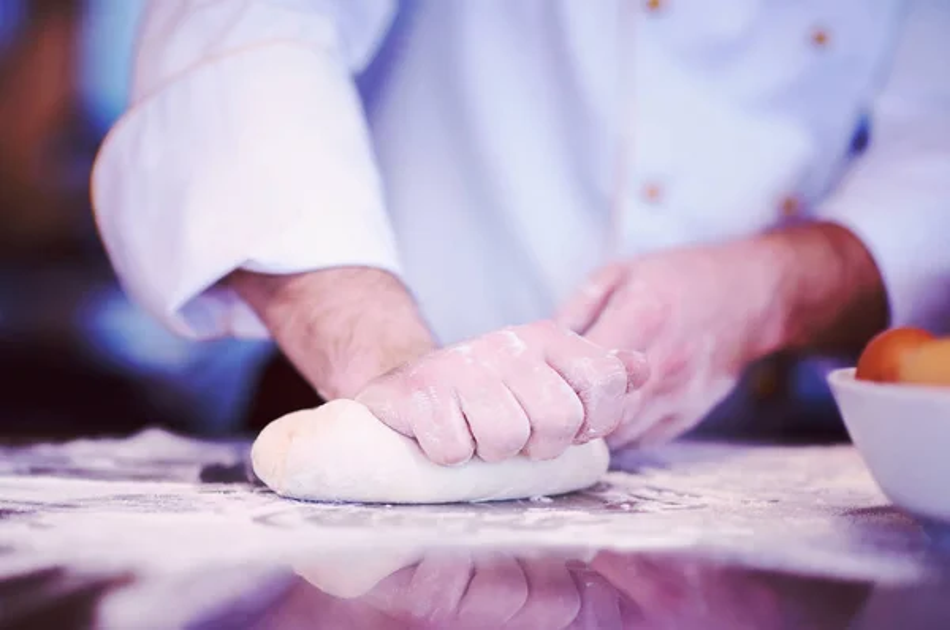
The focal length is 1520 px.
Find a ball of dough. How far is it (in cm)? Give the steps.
Pixel: (399, 463)
Endpoints: (250, 453), (599, 478)
Apparent size = √((599 - 250)² + (478 - 453)²) = 350 px
Actual size ≈ 13.0 cm
Distance from the camera = focal length × actual size / apparent size = 1520 × 13.0 / 350 = 56.5 cm
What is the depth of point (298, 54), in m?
0.744
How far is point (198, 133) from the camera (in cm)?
73.5
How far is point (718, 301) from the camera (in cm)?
73.8
